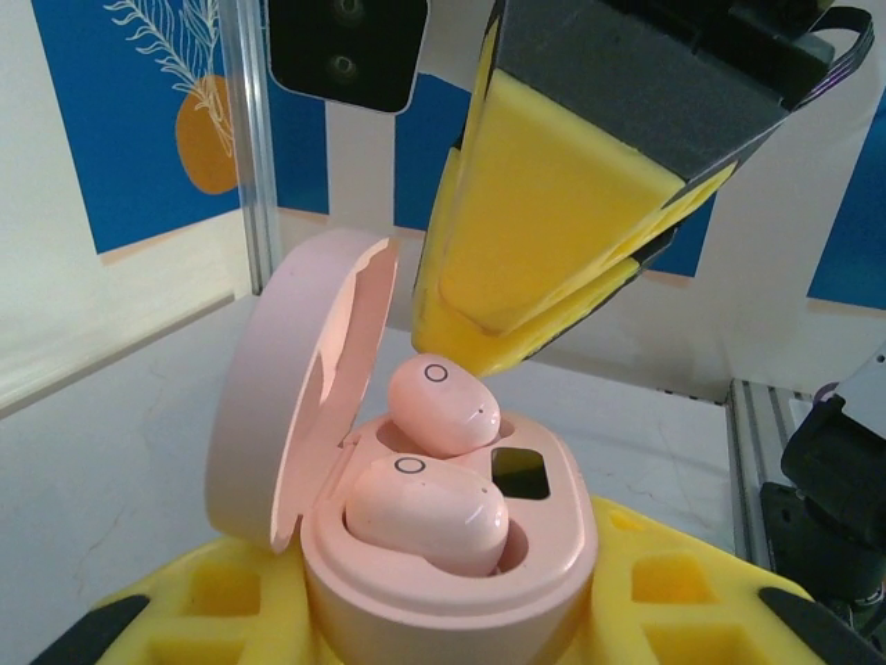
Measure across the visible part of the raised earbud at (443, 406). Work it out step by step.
Physical size ≈ 1.5 cm
Edge pixels: (411, 438), (473, 377)
Apparent size = √((473 − 411)² + (438 − 377)²) = 87 px
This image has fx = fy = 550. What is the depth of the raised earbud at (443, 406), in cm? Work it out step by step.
Distance = focal length × physical size / apparent size = 550 × 1.5 / 87 = 9.5 cm
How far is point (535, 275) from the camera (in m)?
0.089
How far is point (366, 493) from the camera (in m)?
0.067
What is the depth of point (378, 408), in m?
0.610
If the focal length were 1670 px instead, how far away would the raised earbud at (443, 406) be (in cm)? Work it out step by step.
Distance = focal length × physical size / apparent size = 1670 × 1.5 / 87 = 28.8 cm
